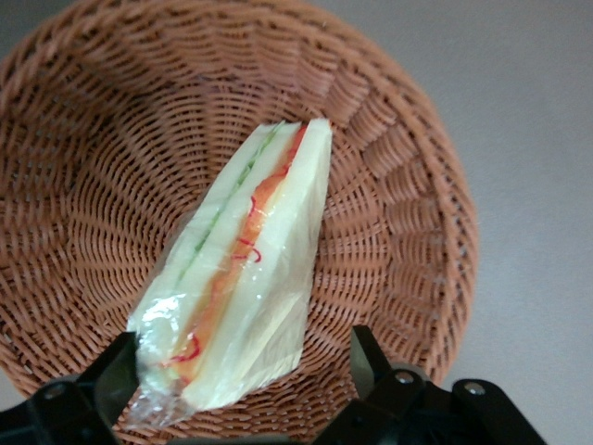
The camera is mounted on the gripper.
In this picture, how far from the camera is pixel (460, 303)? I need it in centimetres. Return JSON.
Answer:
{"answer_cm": 19.2}
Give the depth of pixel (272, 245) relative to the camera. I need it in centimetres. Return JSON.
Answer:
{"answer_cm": 15.4}
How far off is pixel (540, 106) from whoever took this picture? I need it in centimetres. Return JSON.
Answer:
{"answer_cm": 21.8}
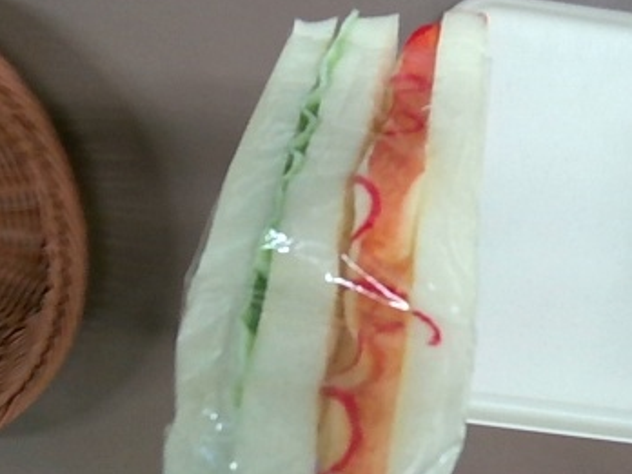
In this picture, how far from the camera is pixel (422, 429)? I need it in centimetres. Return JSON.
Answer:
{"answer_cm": 11.9}
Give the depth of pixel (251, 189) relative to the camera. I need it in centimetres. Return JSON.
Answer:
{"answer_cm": 14.7}
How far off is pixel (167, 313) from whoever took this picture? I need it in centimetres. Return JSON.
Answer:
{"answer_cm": 47.2}
